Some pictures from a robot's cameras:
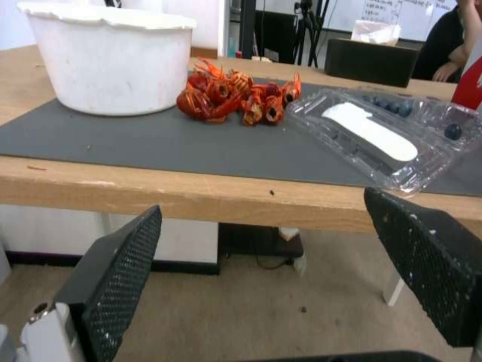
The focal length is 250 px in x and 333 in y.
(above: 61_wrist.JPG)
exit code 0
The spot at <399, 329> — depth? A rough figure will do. 104 cm.
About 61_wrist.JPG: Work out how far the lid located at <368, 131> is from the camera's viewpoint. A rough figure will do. 30 cm.
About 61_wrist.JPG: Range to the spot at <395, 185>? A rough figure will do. 25 cm.
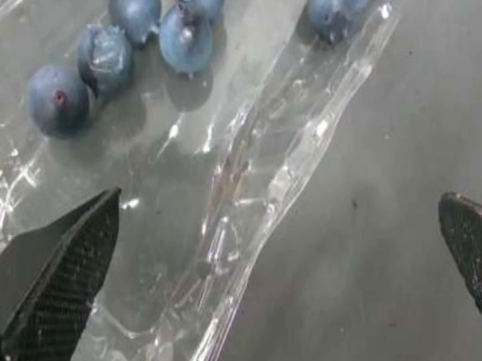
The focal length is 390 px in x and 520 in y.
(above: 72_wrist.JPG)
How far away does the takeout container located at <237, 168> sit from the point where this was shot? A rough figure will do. 15 cm.
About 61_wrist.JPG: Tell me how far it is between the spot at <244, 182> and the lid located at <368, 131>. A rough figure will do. 17 cm.
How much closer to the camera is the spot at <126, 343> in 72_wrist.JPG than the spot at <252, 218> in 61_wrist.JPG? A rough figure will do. 10 cm.
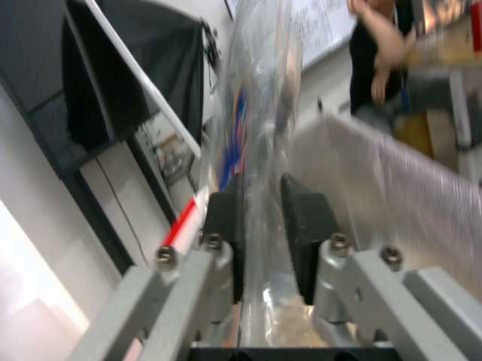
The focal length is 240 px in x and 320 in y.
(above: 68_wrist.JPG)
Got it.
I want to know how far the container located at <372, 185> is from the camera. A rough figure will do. 23 cm.
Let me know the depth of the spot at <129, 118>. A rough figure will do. 104 cm.
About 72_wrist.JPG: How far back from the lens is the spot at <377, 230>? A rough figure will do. 15 cm.
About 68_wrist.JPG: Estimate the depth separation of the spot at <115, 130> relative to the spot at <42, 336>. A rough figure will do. 24 cm.
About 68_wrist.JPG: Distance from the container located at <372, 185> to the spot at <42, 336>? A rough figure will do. 89 cm.
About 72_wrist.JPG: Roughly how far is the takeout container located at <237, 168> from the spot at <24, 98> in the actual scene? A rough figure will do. 8 cm.
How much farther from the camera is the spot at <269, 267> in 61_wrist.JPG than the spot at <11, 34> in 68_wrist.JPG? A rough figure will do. 55 cm.
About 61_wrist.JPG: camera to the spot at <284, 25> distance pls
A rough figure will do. 258 cm.
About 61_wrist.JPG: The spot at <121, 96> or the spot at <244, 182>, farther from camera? The spot at <121, 96>.
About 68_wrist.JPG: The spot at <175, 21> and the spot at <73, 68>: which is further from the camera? The spot at <175, 21>.
